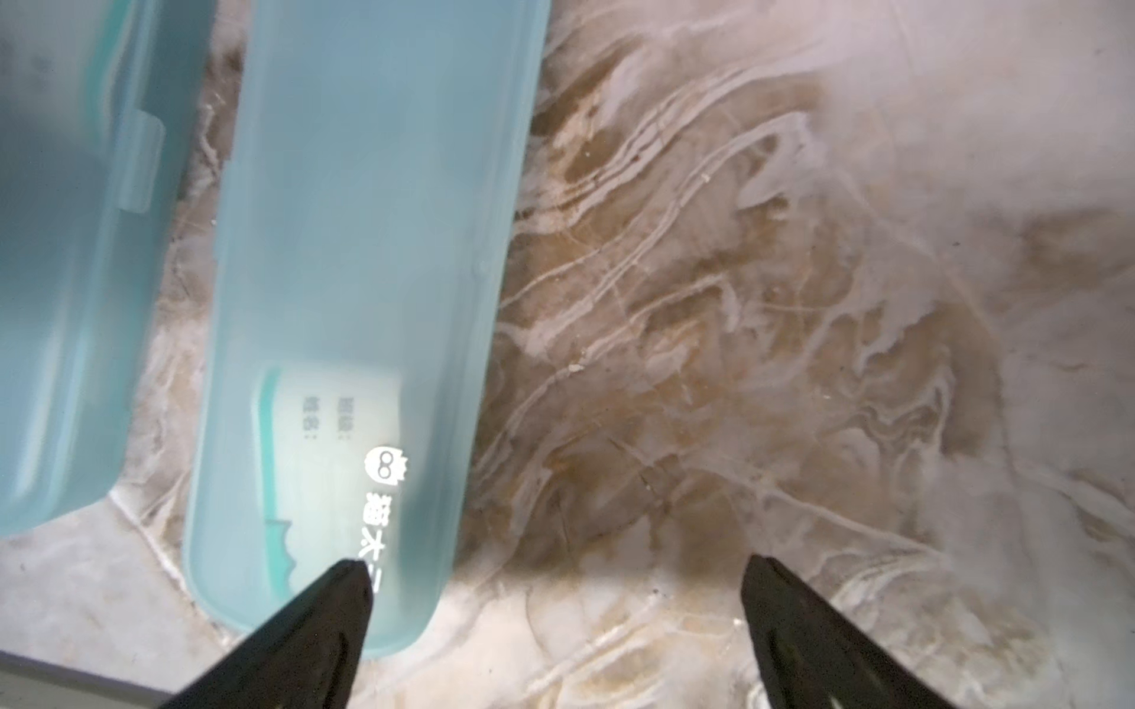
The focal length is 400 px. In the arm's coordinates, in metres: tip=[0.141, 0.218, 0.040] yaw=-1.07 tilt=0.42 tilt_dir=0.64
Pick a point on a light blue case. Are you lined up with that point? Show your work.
Light blue case: pixel (372, 173)
Where the gripper would land: (567, 520)
Offset right in the image ≈ -0.052 m
Offset up in the image ≈ 0.094 m
Image right, in the arm's axes = (cos(yaw), sin(yaw)) = (cos(-1.07), sin(-1.07)) = (0.480, -0.877)
Image up, in the arm's axes = (-sin(yaw), cos(yaw)) = (0.877, 0.480)
Move = offset right × image right + offset up × image up = -0.052 × (0.480, -0.877) + 0.094 × (0.877, 0.480) = (0.057, 0.091) m
Target = tip + move = (0.141, 0.218) + (0.057, 0.091) = (0.198, 0.309) m
Distance to move = √(0.057² + 0.091²) = 0.107 m
Lined up (within 0.02 m)? 0.107 ≥ 0.02, so no
